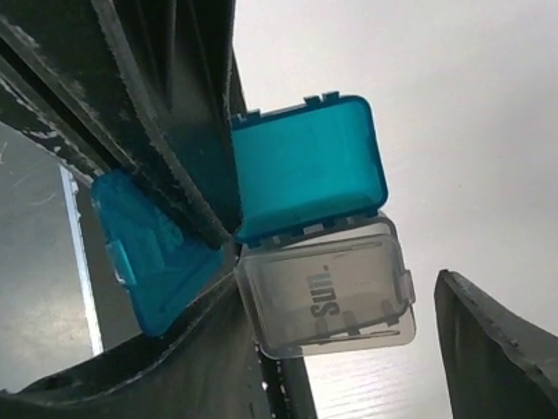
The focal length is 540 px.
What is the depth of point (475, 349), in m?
0.107
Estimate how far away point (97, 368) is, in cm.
8.3
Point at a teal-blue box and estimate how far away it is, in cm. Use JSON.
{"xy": [308, 168], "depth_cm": 12.2}
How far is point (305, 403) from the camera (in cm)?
36.1
